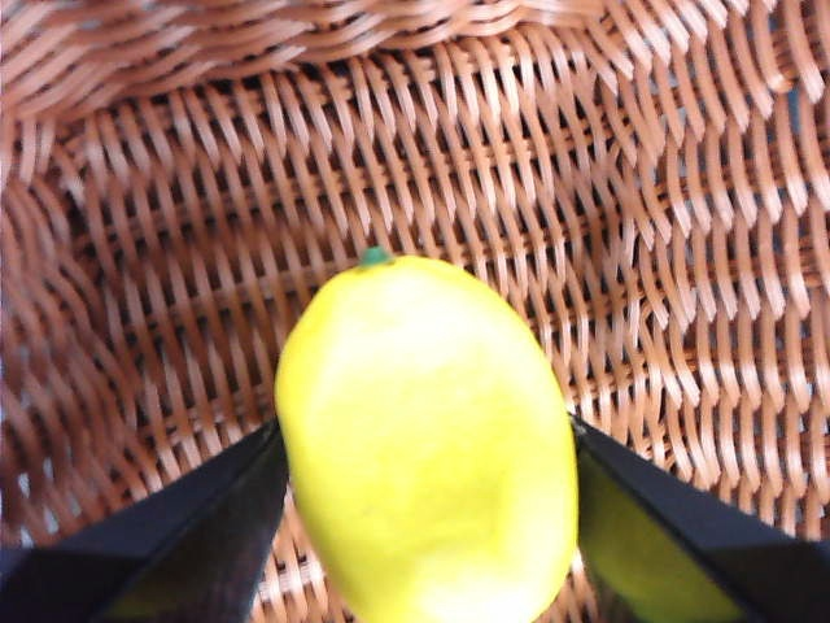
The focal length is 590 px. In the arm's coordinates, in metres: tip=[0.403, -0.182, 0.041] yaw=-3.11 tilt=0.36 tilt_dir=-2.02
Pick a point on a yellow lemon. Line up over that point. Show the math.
Yellow lemon: pixel (427, 453)
Spot straight below the gripper: (424, 431)
Gap right in the picture ≈ -0.005 m
Gap up in the picture ≈ 0.004 m
Picture right, in the arm's axes = (cos(yaw), sin(yaw)) = (cos(-3.11), sin(-3.11)) = (-1.000, -0.032)
Picture up, in the arm's axes = (-sin(yaw), cos(yaw)) = (0.032, -1.000)
Move = gap right × picture right + gap up × picture up = -0.005 × (-1.000, -0.032) + 0.004 × (0.032, -1.000) = (0.005, -0.004) m
New position = tip + move = (0.403, -0.182) + (0.005, -0.004) = (0.408, -0.186) m
Length of the move = √(0.005² + (-0.004)²) = 0.006 m
Lined up before the move (within 0.02 m)? 0.006 < 0.02, so yes
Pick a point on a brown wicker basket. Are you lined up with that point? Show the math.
Brown wicker basket: pixel (582, 196)
Spot straight below the gripper: (424, 431)
Gap right in the picture ≈ 0.047 m
Gap up in the picture ≈ 0.057 m
Picture right, in the arm's axes = (cos(yaw), sin(yaw)) = (cos(-3.11), sin(-3.11)) = (-1.000, -0.032)
Picture up, in the arm's axes = (-sin(yaw), cos(yaw)) = (0.032, -1.000)
Move = gap right × picture right + gap up × picture up = 0.047 × (-1.000, -0.032) + 0.057 × (0.032, -1.000) = (-0.045, -0.059) m
New position = tip + move = (0.403, -0.182) + (-0.045, -0.059) = (0.358, -0.241) m
Length of the move = √((-0.045)² + (-0.059)²) = 0.074 m
Lined up (within 0.02 m)? 0.074 ≥ 0.02, so no
